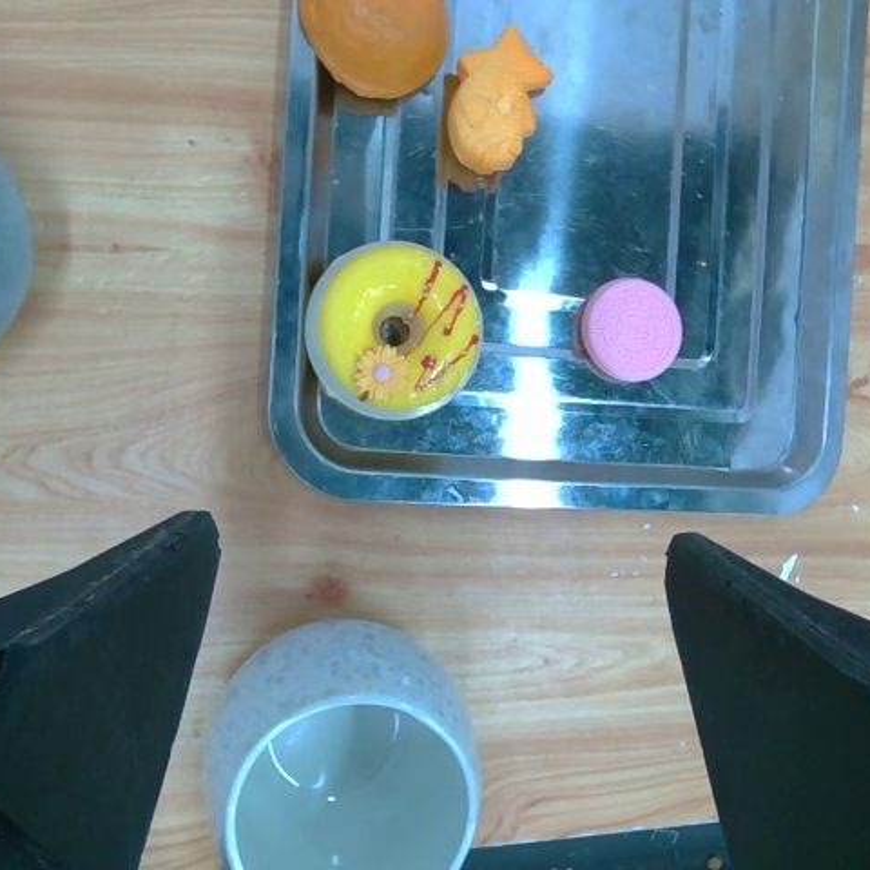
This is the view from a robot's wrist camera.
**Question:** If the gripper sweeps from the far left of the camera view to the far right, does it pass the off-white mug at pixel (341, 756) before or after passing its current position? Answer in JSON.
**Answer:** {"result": "before"}

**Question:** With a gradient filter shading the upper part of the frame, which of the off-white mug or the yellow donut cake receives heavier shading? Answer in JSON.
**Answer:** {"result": "the yellow donut cake"}

